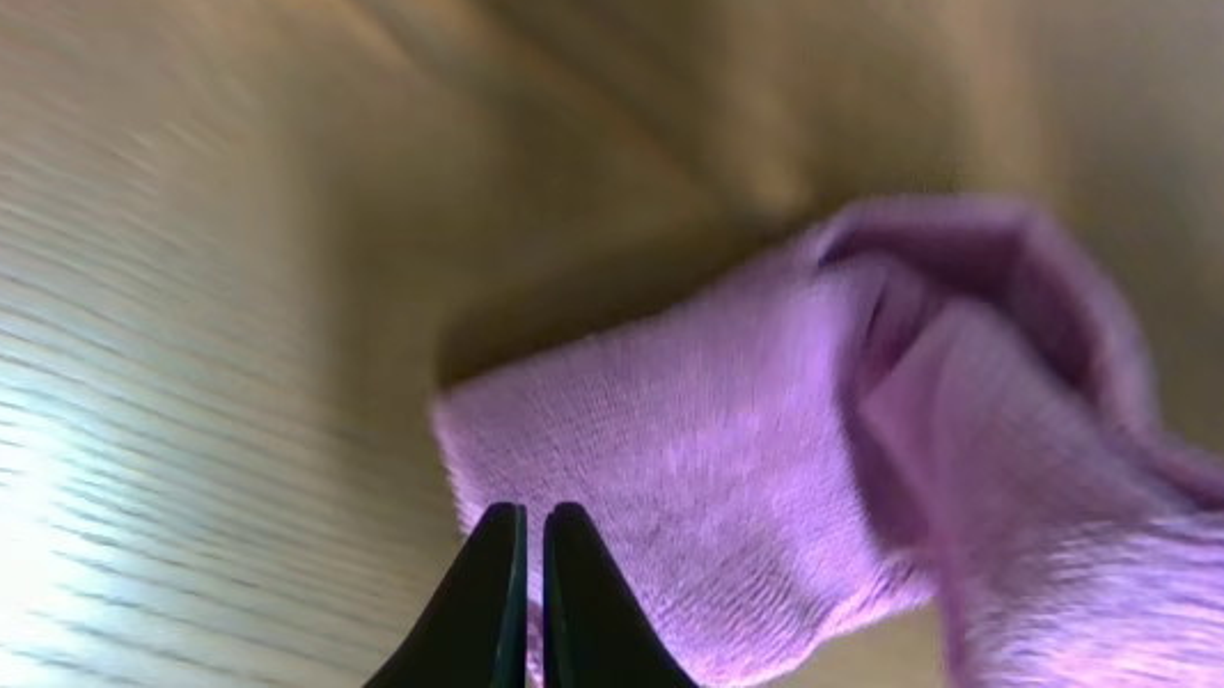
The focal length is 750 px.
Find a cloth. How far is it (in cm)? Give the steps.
Pixel: (858, 443)
Endpoints: (845, 209), (845, 629)
Apparent size = 629 − 209 = 420 px
Actual size ≈ 11.6 cm
Distance from the camera = focal length × actual size ÷ apparent size = 750 × 11.6 ÷ 420 = 20.7 cm
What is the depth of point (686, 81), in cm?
19.6
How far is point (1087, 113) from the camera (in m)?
0.249
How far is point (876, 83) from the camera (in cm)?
21.8
